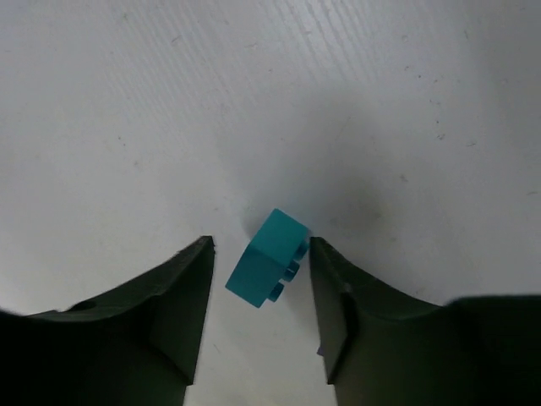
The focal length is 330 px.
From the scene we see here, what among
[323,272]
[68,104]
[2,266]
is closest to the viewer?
[323,272]

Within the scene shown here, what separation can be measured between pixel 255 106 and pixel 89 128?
102 mm

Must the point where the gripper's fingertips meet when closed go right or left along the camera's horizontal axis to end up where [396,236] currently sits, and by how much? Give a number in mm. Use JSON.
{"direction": "right", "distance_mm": 60}

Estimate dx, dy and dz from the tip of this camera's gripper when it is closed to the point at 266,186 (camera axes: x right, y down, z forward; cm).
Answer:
(0.3, -2.6, 0.7)

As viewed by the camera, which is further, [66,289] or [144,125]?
[66,289]

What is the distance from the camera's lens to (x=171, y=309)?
0.289 ft

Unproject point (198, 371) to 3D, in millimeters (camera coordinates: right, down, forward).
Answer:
(-59, 129, 259)

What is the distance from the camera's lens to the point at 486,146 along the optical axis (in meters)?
0.116

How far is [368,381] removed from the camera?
65 millimetres

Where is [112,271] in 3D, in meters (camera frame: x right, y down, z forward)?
(-0.116, 0.046, 0.237)

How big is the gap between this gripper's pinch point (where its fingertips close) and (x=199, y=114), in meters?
0.065

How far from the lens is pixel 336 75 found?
0.404 feet

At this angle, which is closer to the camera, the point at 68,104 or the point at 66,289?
the point at 68,104

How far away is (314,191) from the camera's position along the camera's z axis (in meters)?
0.149

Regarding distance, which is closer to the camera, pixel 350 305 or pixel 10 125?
pixel 350 305

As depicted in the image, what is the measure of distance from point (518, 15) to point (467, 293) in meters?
0.107

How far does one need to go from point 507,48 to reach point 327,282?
0.299ft

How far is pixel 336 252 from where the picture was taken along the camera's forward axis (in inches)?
4.71

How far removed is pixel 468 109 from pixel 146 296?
118 millimetres

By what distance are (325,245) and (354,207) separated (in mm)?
28

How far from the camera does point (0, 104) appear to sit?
0.197 m

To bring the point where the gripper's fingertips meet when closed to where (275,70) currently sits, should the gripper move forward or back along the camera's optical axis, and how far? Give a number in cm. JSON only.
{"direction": "back", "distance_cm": 1.9}

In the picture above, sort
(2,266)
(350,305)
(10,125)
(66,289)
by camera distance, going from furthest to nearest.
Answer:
1. (2,266)
2. (66,289)
3. (10,125)
4. (350,305)

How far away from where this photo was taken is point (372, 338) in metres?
0.055

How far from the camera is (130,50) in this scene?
0.148m

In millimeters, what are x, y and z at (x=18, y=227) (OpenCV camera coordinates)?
(-199, 15, 255)

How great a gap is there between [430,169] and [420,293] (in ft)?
0.202
